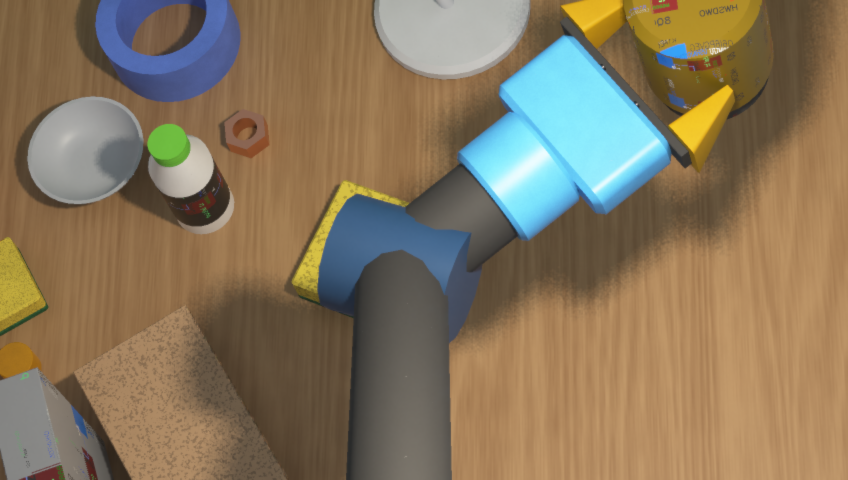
- camera depth of the bowl @ [85, 150]: 1.7 m
- straight-line distance the nut @ [243, 123] to the spot at [33, 103]: 0.2 m
- depth to the cylinder @ [17, 359]: 1.6 m
- the spot at [197, 154] depth value: 1.6 m
